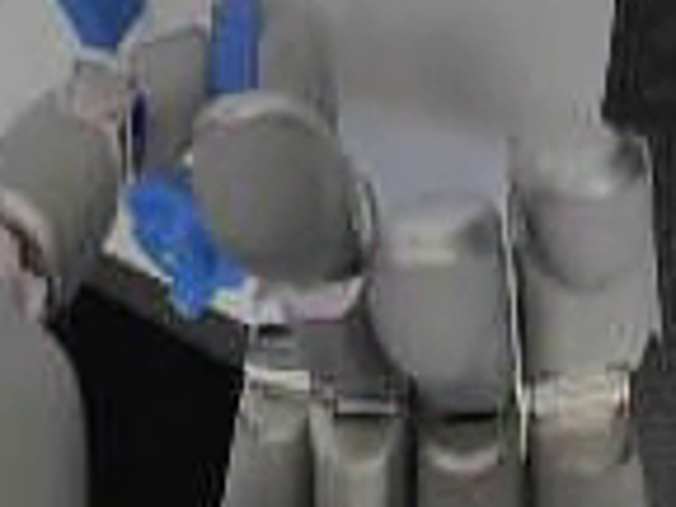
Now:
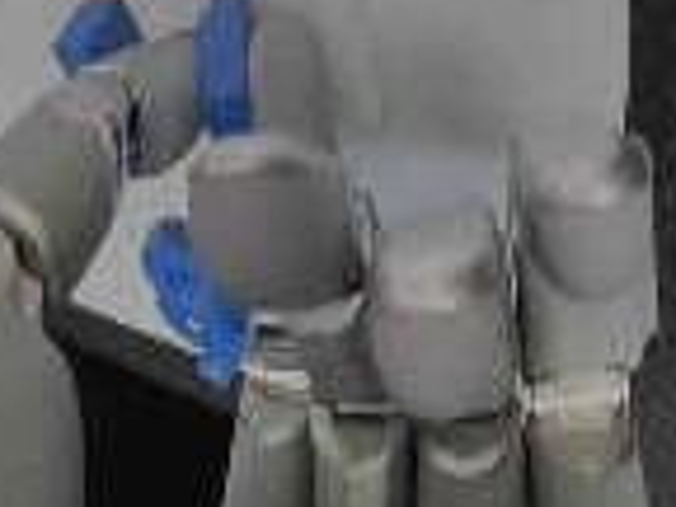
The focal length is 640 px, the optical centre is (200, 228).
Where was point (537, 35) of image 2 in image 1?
[521, 18]
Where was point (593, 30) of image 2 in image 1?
[577, 22]
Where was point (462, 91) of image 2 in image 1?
[443, 62]
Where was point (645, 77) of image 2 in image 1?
[625, 76]
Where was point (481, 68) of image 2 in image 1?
[464, 42]
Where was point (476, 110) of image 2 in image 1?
[456, 82]
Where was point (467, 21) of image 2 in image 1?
out of view
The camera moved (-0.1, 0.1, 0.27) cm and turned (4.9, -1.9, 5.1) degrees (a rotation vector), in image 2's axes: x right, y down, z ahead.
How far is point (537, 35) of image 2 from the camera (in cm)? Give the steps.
In image 1: (521, 18)
Lens distortion: too large to triangulate
Estimated depth ≈ 10.4 cm
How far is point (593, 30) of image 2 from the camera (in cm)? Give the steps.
In image 1: (577, 22)
Lens distortion: too large to triangulate
Estimated depth ≈ 9.8 cm
